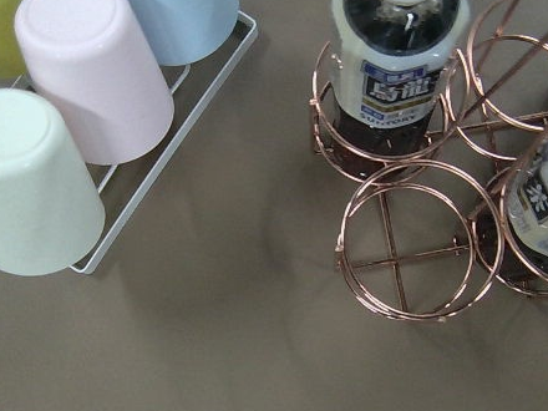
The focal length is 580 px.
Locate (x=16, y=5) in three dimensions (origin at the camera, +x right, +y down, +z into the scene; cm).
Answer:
(-13.6, -10.6, 32.2)

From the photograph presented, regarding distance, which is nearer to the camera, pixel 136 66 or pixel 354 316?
pixel 136 66

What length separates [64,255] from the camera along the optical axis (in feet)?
1.035

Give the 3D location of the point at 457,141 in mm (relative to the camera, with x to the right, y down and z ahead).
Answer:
(135, -47, 423)

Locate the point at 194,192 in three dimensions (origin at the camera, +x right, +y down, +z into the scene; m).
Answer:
(-0.057, -0.009, 0.426)

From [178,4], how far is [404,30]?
122 mm

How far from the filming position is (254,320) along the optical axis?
40.3cm

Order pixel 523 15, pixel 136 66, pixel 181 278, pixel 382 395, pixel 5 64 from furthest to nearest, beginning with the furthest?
pixel 523 15 → pixel 181 278 → pixel 382 395 → pixel 5 64 → pixel 136 66

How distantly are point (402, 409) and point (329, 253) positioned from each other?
4.66 inches

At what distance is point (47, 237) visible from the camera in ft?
0.986

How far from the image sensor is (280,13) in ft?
1.482

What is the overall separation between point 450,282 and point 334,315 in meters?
0.085

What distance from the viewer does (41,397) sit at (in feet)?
1.308

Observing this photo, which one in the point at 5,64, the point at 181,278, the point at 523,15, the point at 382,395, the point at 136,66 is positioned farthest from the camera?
the point at 523,15

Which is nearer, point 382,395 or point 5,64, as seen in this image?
point 5,64

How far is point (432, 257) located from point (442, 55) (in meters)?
0.171

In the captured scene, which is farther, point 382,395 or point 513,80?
point 513,80

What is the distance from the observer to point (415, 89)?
29.6 centimetres

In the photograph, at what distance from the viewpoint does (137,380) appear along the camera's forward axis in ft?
1.306

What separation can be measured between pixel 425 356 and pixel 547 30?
10.38 inches

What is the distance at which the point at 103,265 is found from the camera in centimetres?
41.7

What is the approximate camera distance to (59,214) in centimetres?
29.6

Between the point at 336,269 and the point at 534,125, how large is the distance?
0.182 meters
